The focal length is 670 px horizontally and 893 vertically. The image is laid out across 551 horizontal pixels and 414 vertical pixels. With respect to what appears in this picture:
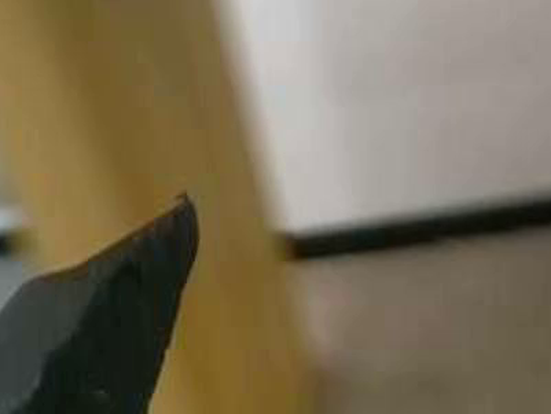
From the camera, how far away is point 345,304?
109.4 centimetres

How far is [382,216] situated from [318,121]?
0.164m

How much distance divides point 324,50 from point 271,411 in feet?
1.499

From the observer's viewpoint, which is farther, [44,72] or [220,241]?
[220,241]

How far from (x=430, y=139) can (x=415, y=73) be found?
0.087 meters

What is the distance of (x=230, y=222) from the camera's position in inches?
30.89

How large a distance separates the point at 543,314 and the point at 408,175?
299 millimetres

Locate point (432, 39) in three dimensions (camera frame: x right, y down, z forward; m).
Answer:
(0.244, -0.196, 1.015)

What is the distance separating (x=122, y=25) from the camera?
0.629 metres

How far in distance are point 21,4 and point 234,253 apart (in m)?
0.329

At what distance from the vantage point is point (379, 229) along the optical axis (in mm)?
1152

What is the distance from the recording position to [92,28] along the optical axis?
589 mm

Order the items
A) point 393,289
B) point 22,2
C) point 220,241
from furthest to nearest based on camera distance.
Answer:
point 393,289, point 220,241, point 22,2

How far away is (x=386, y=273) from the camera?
112.1 cm

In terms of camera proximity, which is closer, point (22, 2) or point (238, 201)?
point (22, 2)

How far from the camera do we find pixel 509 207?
41.81 inches

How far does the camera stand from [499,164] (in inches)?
41.11

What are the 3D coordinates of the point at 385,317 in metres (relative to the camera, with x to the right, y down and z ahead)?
(0.173, 0.129, 1.030)

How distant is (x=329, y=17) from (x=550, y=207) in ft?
1.401

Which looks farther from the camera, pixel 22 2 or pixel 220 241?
pixel 220 241

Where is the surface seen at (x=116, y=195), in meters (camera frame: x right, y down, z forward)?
(-0.127, -0.006, 0.594)

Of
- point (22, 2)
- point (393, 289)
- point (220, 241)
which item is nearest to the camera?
point (22, 2)

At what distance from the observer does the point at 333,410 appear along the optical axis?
3.012 feet
